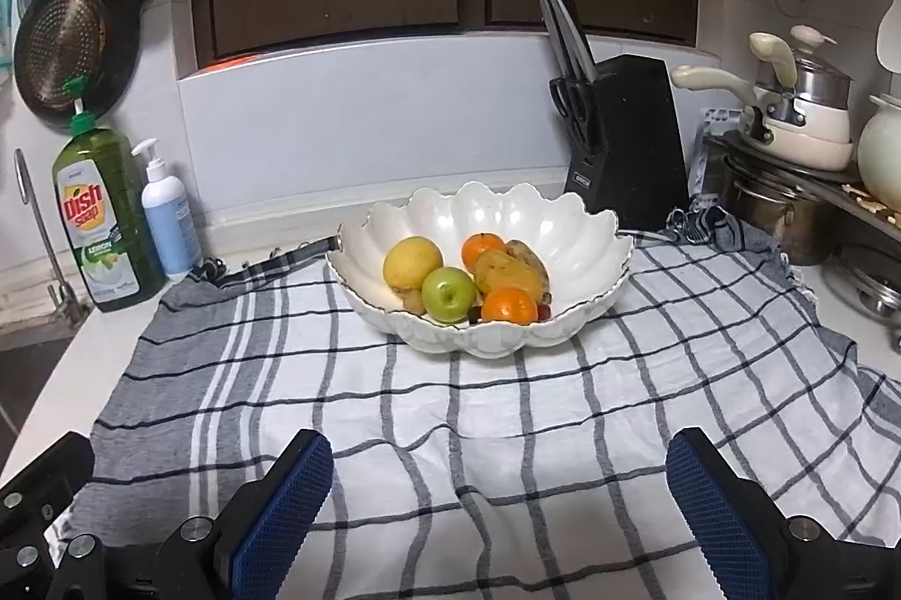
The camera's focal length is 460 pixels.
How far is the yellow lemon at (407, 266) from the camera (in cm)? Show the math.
Physical size ≈ 5.7 cm
Edge pixels: (389, 286), (430, 241)
Size in pixels = √((430 - 389)² + (286 - 241)²) = 61 px
Depth = focal length × physical size / size in pixels = 460 × 5.7 / 61 = 43.0 cm
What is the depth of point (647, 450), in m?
0.299
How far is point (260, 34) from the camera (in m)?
0.469
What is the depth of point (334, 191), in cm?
57.0
